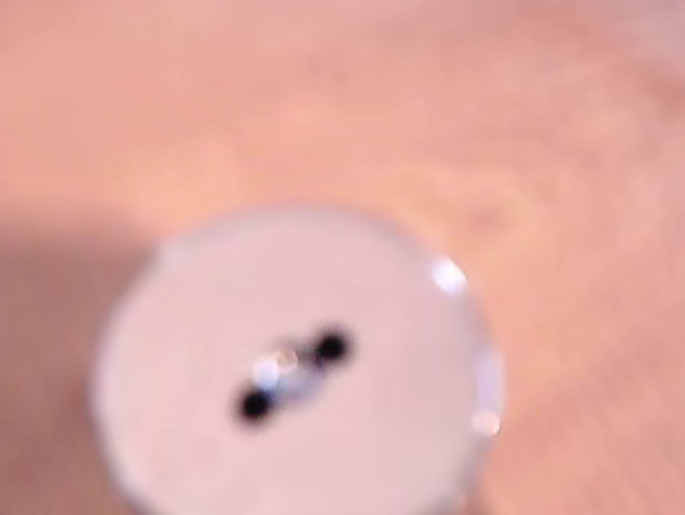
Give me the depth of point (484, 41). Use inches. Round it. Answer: Roughly 13 in.
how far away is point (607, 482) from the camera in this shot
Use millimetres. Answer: Roughly 271 mm.
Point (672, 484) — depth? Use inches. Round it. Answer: Roughly 11 in.
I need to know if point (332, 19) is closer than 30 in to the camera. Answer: Yep.
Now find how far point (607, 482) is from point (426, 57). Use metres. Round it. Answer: Roughly 0.14 m.
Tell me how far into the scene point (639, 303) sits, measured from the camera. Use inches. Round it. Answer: Roughly 11 in.
